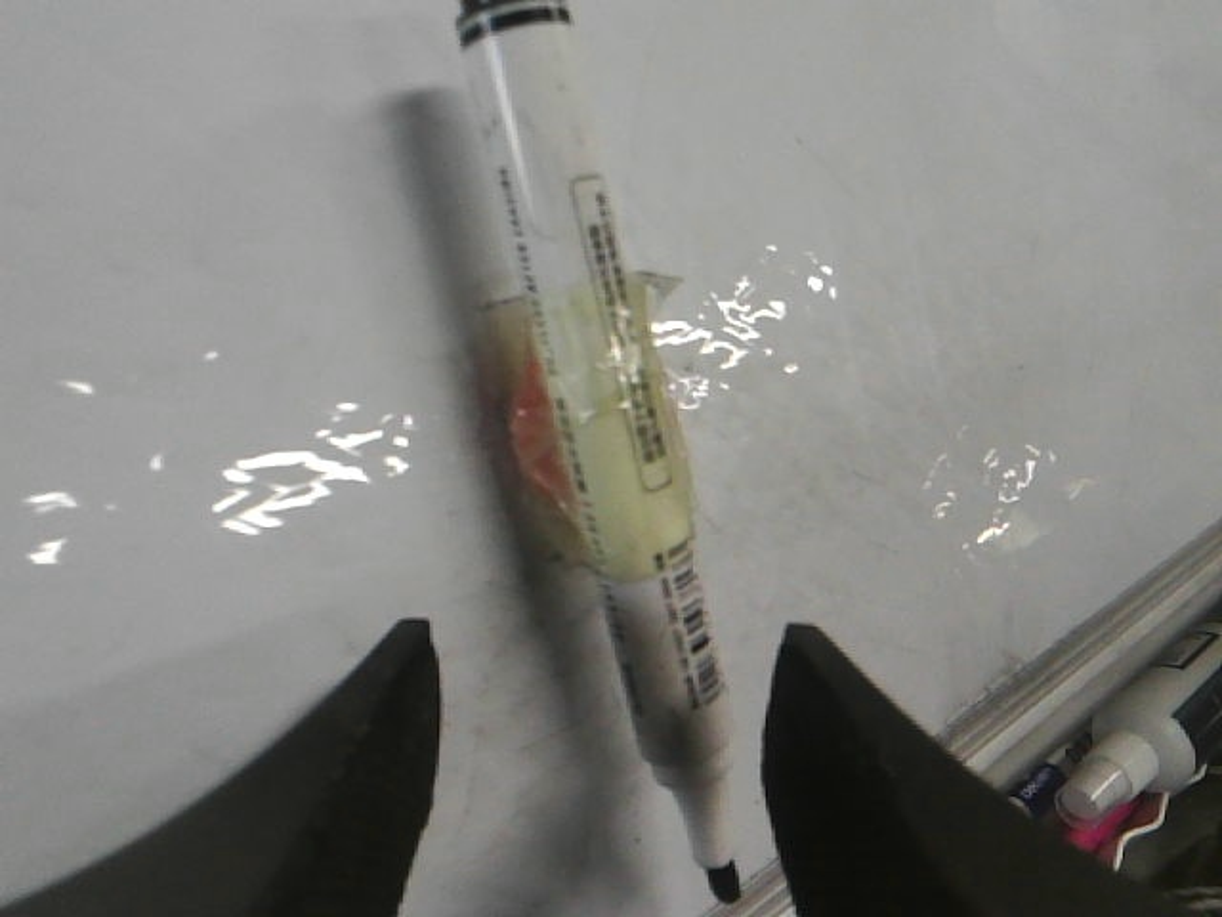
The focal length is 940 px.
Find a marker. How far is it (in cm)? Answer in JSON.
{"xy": [592, 421], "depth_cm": 13.0}
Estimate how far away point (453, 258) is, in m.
0.144
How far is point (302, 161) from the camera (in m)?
0.131
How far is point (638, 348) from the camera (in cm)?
13.2
